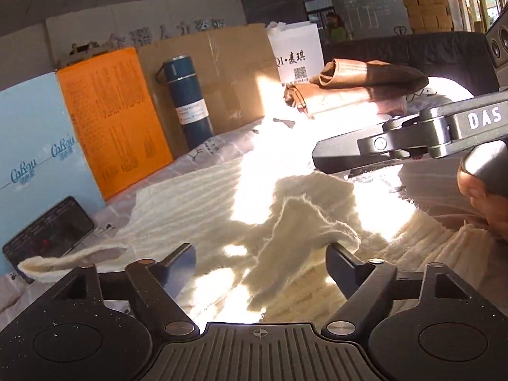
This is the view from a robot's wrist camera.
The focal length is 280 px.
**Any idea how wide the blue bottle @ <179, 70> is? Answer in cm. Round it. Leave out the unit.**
6

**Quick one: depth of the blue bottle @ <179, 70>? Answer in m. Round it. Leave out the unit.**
0.51

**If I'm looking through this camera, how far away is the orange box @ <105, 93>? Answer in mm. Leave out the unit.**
473

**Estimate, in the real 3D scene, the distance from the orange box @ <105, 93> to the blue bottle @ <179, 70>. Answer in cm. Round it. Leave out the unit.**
16

